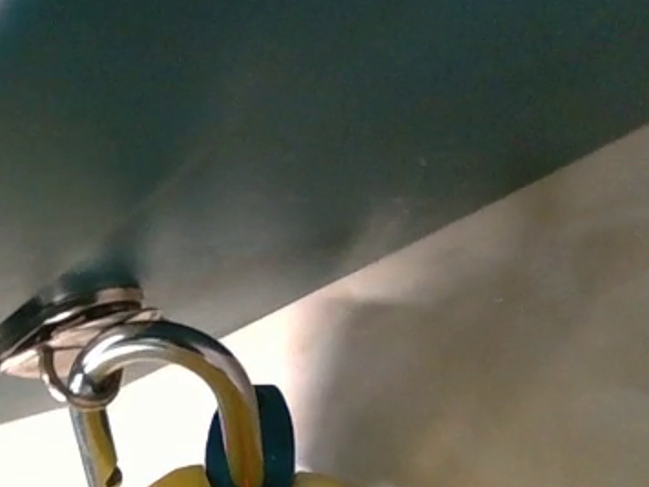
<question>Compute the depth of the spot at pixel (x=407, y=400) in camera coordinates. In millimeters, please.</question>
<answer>Roughly 102 millimeters from the viewpoint.</answer>
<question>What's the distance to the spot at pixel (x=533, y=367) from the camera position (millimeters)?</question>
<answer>I'd say 90 millimeters.</answer>
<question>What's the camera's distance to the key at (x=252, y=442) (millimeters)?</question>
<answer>It's roughly 84 millimeters from the lens.</answer>
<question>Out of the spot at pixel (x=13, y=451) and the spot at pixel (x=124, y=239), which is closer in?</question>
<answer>It's the spot at pixel (x=124, y=239).</answer>
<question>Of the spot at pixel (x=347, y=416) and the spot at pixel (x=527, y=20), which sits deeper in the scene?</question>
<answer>The spot at pixel (x=347, y=416) is deeper.</answer>
